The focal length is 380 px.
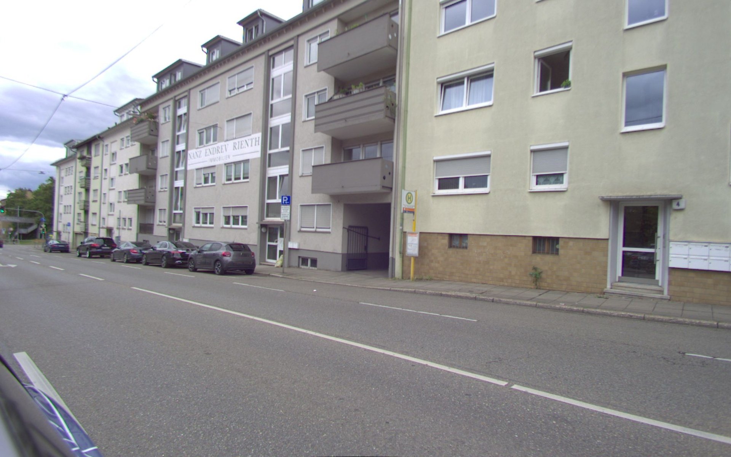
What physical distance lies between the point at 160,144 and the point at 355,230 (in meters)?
23.0

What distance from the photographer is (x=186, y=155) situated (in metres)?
28.3

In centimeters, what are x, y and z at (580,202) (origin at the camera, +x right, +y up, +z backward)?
(630, 68, -1086)

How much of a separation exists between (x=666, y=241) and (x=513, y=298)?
4.12m

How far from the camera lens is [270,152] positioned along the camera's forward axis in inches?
843

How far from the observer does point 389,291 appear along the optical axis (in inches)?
494

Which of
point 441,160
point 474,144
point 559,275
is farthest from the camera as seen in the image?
point 441,160

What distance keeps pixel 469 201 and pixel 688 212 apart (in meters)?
5.73

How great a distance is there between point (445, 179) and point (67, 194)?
61174 millimetres

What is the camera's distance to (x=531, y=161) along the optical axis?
466 inches

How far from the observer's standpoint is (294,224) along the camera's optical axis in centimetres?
1959

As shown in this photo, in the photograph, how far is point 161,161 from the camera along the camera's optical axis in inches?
1245

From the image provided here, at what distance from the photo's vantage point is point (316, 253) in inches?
725

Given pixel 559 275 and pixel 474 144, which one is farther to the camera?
pixel 474 144

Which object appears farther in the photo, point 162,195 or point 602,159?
point 162,195

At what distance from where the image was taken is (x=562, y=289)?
11116 mm

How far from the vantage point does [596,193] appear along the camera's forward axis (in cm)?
1059

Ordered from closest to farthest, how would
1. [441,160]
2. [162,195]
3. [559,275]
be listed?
[559,275] → [441,160] → [162,195]

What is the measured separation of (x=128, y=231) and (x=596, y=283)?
38467mm

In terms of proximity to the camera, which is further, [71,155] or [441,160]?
[71,155]

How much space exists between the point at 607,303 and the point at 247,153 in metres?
19.7

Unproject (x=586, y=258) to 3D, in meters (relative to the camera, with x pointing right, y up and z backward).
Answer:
(6.42, -0.85, -10.75)

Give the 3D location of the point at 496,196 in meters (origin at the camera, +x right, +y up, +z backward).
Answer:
(4.50, 0.97, -12.47)
